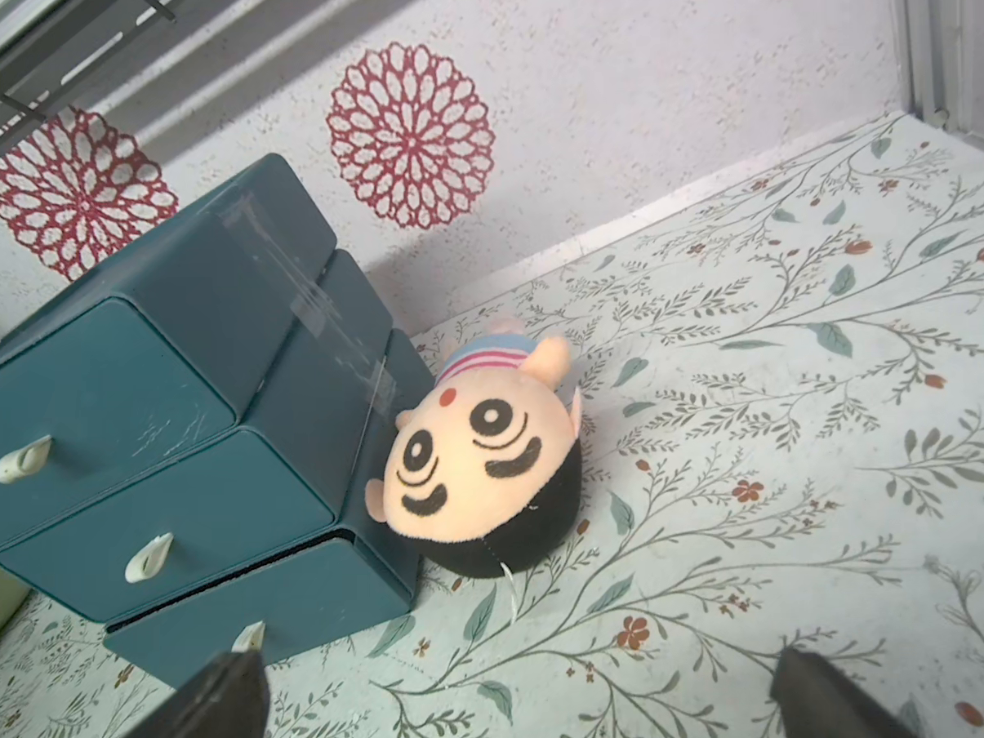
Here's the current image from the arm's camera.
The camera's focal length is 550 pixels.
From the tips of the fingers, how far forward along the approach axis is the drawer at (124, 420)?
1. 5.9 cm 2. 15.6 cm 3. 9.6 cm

2

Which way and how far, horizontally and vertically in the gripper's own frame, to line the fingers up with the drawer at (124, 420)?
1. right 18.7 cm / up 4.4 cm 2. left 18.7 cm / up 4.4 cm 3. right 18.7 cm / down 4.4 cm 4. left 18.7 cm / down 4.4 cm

4

